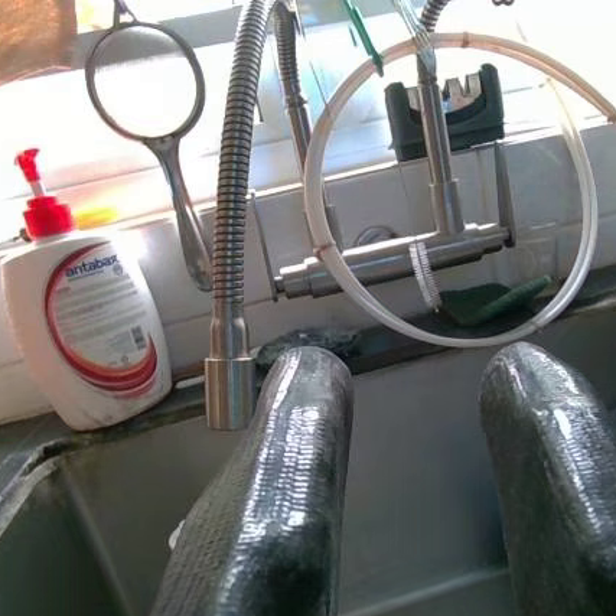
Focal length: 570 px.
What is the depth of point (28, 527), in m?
0.346
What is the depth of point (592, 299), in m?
0.470
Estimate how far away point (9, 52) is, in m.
0.395
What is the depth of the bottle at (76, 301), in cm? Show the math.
Real span ≈ 19.2 cm
Edges: (17, 156), (125, 419)
Span in the image = √((125 − 17)² + (419 − 156)²) = 284 px
Depth = focal length × real span ÷ span in the image = 570 × 19.2 ÷ 284 = 38.5 cm
